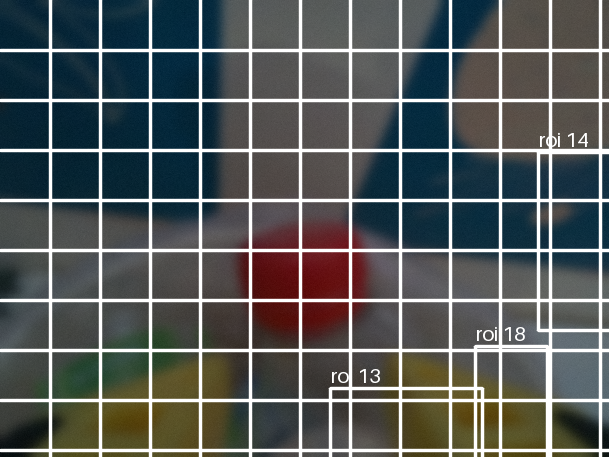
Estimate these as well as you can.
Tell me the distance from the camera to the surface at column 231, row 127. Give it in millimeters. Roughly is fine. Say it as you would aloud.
Two hundred ninety-eight millimetres.
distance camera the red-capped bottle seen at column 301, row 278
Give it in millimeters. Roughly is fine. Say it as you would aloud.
One hundred three millimetres.
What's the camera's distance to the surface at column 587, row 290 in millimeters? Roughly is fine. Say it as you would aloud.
Five hundred millimetres.
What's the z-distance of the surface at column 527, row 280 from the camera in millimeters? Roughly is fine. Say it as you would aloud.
Four hundred eighty-two millimetres.
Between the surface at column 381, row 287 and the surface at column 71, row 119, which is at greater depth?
The surface at column 71, row 119.
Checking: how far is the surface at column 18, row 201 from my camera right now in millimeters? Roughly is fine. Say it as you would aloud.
Three hundred seventy-five millimetres.
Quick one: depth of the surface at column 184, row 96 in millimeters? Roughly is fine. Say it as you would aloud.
Two hundred seventy-seven millimetres.
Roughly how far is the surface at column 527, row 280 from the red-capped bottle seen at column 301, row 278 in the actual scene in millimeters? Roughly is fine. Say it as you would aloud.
Four hundred sixty-nine millimetres.
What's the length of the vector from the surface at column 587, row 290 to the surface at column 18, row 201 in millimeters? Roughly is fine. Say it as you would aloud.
Six hundred fifty-six millimetres.
